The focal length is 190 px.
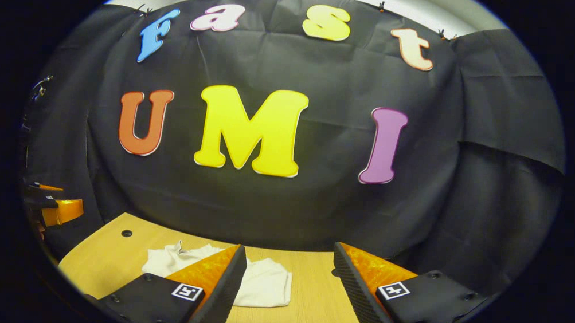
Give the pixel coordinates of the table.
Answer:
[301,320]

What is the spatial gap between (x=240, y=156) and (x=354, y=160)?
38.3cm

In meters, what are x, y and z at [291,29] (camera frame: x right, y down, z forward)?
(0.012, -0.577, 0.528)

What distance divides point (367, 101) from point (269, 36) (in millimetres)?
452

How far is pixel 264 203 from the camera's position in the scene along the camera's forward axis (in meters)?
0.629

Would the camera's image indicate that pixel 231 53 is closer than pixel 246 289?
No

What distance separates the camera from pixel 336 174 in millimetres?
607

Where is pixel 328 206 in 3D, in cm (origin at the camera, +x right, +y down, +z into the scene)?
(14.8, 18.6, 63.9)

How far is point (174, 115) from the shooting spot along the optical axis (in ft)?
1.825

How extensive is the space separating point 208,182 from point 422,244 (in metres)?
1.013

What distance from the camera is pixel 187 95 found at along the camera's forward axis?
546 millimetres

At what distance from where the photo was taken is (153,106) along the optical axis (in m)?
0.541

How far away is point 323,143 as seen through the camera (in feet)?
1.925

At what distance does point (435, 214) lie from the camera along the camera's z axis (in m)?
0.603

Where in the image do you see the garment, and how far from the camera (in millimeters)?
[268,286], 447 millimeters

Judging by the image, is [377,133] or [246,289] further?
[377,133]

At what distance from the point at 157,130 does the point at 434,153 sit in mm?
1114

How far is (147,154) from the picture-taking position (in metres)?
0.578
